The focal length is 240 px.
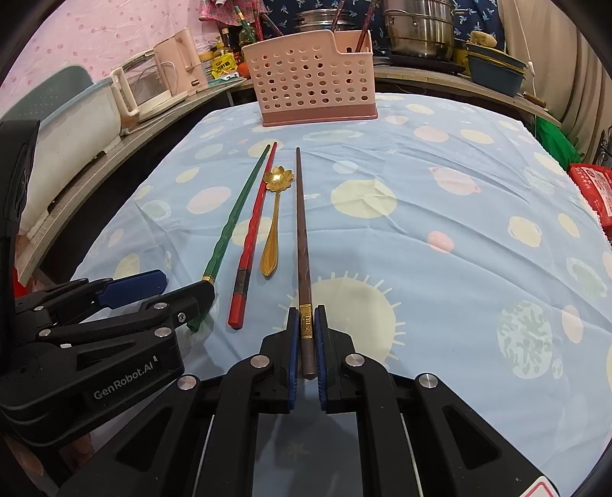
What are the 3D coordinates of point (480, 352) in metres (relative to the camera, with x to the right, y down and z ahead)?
(0.093, 0.051, 0.094)

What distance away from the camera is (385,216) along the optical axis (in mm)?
167

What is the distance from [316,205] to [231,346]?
0.122 m

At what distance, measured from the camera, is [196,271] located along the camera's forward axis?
6.46 inches

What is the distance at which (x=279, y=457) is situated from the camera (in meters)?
0.082

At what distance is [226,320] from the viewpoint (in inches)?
5.31

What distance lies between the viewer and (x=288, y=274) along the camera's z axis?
0.489 feet

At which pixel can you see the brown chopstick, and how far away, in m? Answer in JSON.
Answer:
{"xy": [301, 229], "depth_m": 0.170}

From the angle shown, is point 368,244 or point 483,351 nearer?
point 483,351

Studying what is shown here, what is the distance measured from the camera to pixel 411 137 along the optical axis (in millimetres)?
244

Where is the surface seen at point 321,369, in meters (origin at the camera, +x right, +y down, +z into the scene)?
(0.005, 0.037, 0.073)

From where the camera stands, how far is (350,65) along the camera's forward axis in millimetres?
243

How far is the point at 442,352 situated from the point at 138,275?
0.651 feet

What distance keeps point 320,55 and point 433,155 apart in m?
0.205

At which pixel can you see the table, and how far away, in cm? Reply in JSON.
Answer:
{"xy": [439, 213], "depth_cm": 16.0}

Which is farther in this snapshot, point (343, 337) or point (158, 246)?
point (158, 246)

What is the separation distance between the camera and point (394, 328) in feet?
0.379

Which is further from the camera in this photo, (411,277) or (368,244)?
(368,244)

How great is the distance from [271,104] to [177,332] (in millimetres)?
340
